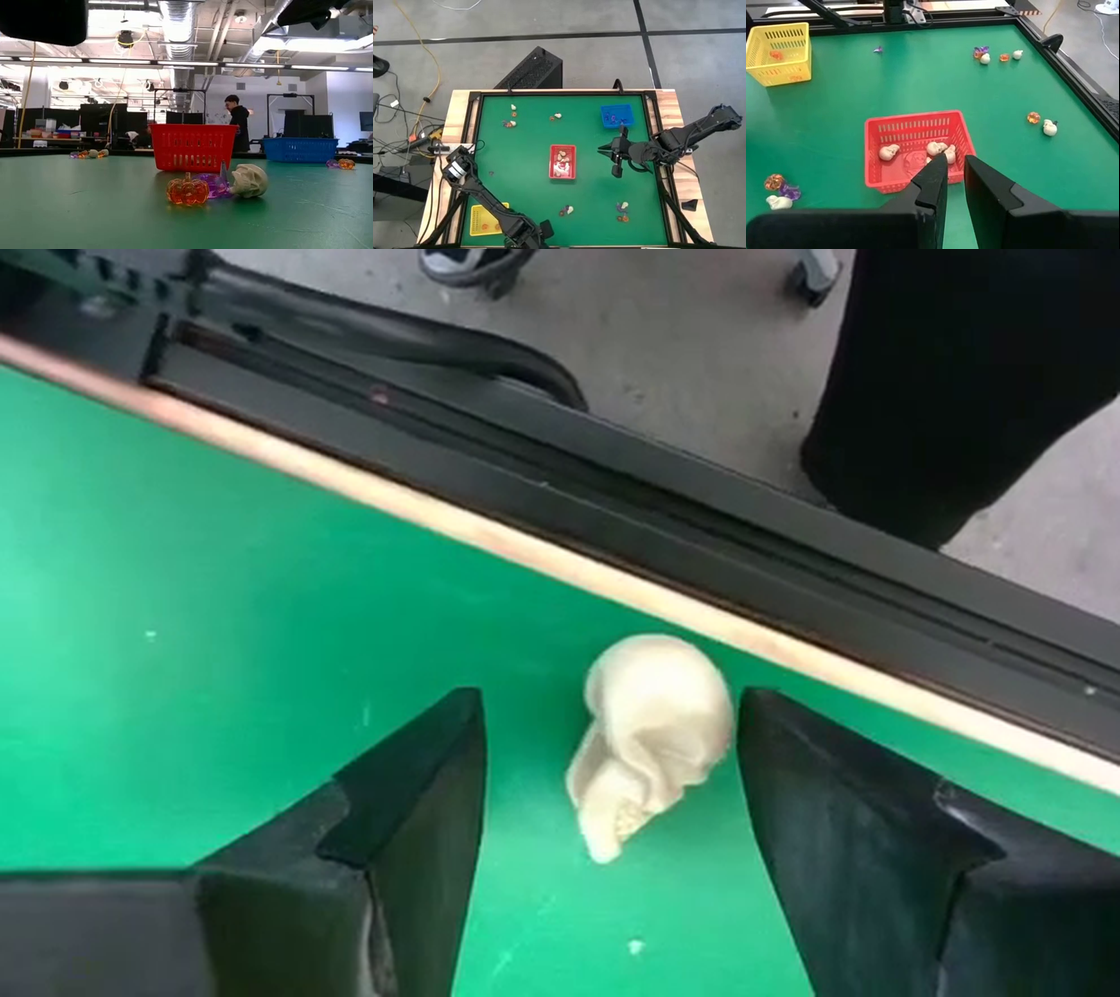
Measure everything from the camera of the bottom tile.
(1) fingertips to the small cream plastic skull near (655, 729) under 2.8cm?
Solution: yes
